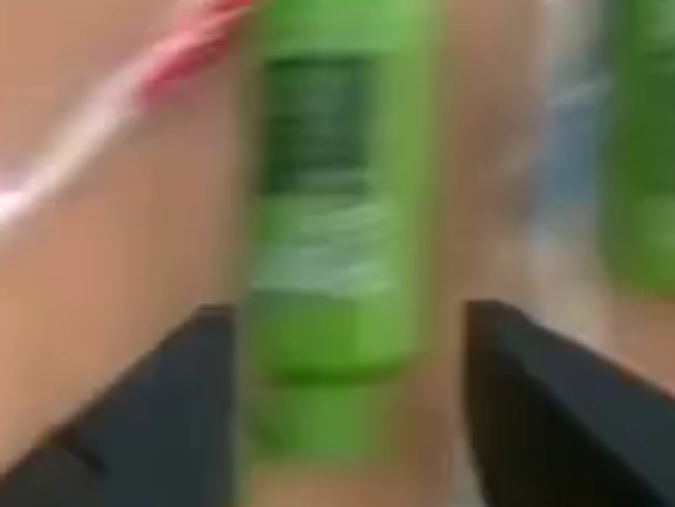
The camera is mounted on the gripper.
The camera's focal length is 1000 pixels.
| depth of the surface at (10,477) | 7 cm |
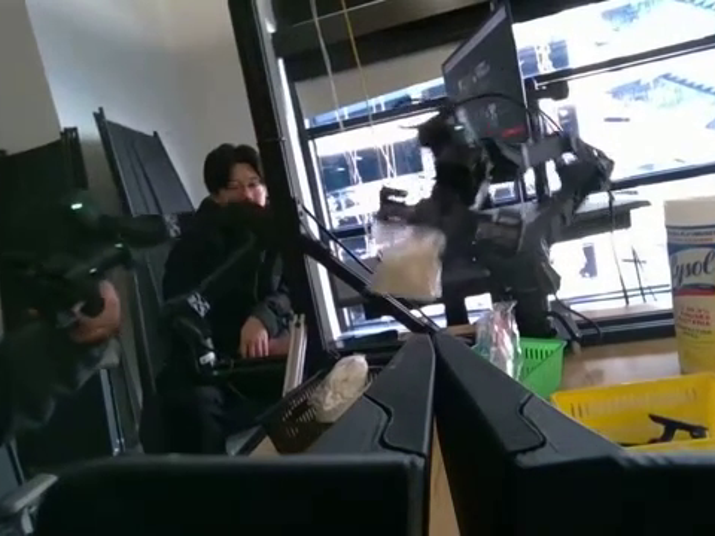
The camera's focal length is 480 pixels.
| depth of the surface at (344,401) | 55 cm |
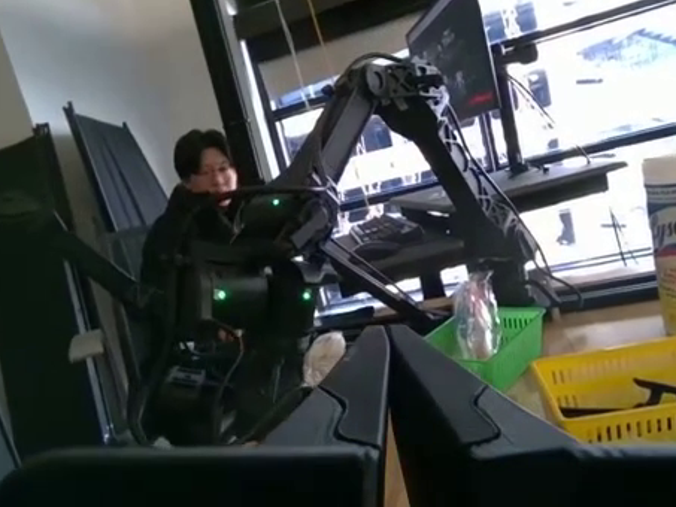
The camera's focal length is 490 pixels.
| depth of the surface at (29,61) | 265 cm |
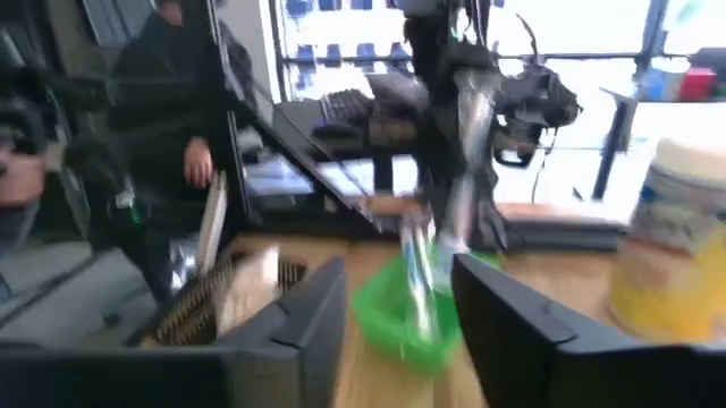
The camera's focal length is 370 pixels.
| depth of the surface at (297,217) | 63 cm |
